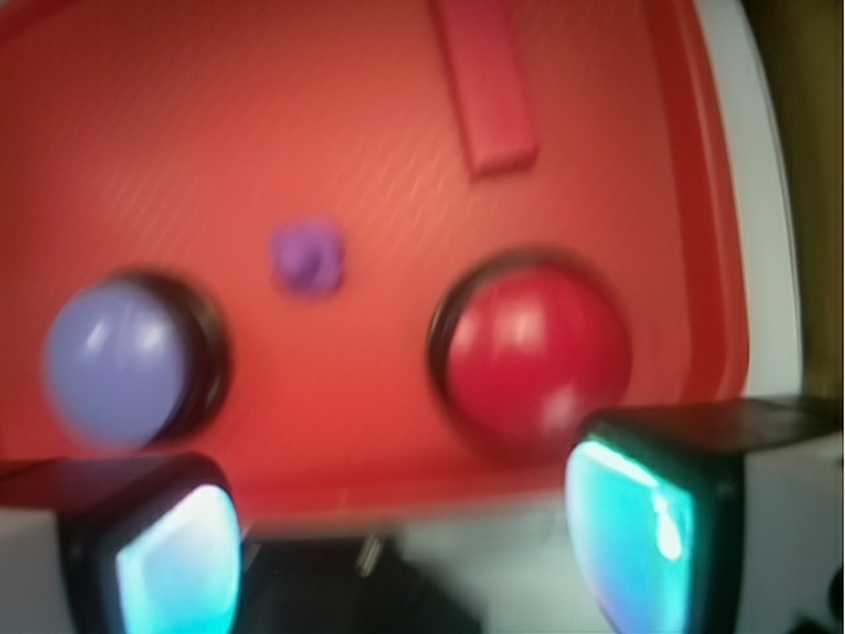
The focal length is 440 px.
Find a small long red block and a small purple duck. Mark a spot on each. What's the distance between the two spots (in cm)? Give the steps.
Small long red block: at (489, 83), depth ≈ 18.0 cm
Small purple duck: at (308, 255), depth ≈ 18.2 cm
Difference across the image ≈ 10.5 cm
Depth difference = 18.2 - 18.0 = 0.2 cm
Distance = √(difference across the image² + depth difference²) = √(10.5² + 0.2²) = 10.5 cm
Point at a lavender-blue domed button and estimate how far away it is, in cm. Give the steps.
Location: (118, 362)
Edges: (47, 385), (224, 332)
Apparent size = √((224 - 47)² + (385 - 332)²) = 185 px
True size ≈ 8.2 cm
Distance from the camera = focal length × true size / apparent size = 440 × 8.2 / 185 = 19.5 cm
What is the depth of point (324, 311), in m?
0.203
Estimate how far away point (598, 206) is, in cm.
18.8
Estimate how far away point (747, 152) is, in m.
0.183
